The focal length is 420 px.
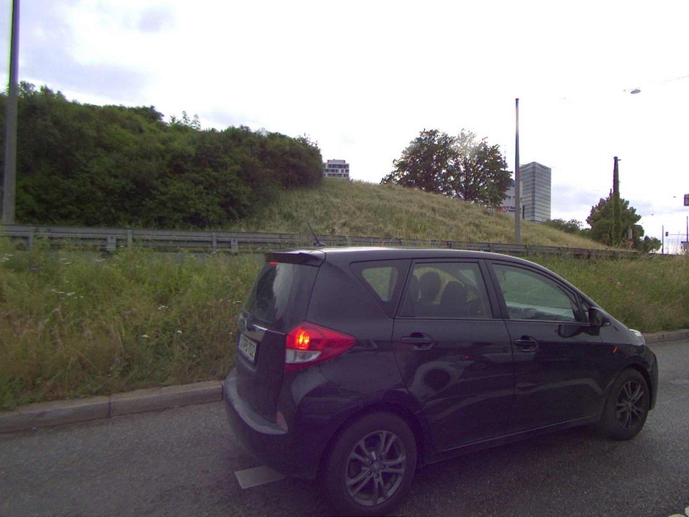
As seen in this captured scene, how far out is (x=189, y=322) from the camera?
20.1 ft

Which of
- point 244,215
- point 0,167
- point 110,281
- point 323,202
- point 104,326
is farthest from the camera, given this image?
point 323,202

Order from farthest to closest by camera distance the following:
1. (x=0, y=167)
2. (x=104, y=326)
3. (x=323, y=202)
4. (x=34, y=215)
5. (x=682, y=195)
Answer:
1. (x=682, y=195)
2. (x=323, y=202)
3. (x=34, y=215)
4. (x=0, y=167)
5. (x=104, y=326)

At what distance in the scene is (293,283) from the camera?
7.99 ft

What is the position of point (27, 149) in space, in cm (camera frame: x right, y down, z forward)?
(-1379, -456, 1942)

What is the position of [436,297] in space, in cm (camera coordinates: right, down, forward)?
(68, 28, 312)

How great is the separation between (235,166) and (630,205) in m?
70.6

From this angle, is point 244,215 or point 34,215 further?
point 244,215

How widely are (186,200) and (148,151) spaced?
10.2 ft

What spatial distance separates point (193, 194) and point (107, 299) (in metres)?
17.6

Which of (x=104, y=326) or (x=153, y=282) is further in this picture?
(x=153, y=282)

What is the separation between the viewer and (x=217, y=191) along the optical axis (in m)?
23.7

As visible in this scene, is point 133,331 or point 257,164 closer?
point 133,331

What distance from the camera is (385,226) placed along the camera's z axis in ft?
89.1

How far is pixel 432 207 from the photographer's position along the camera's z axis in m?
36.9

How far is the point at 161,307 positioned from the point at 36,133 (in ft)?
57.8

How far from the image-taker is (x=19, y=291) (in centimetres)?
510

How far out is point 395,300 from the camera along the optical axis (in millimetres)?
3776

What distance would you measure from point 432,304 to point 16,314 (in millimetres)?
4620

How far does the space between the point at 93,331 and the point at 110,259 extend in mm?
1912

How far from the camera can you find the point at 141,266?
6.92m

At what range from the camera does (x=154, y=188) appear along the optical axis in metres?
21.6

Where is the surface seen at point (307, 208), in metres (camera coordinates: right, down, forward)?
(-2.42, -3.22, 28.52)
